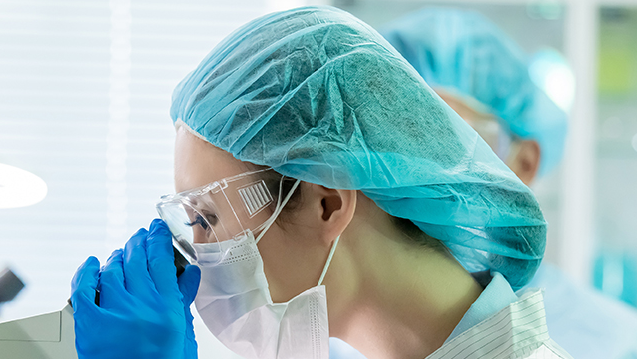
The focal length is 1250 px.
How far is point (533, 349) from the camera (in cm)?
86.5
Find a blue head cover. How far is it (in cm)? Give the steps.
Pixel: (361, 131)
Edge pixels: (213, 49), (544, 238)
Span in the image = sqrt((544 - 213)**2 + (238 - 49)**2) = 381 px
Actual span ~ 26.3 cm
Distance = focal length * actual span / span in the image = 1250 * 26.3 / 381 = 86.3 cm
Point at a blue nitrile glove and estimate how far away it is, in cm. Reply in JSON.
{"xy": [136, 330], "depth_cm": 83.3}
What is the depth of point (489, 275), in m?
0.93
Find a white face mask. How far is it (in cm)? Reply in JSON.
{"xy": [256, 309], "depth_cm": 91.0}
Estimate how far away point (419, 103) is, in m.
0.86
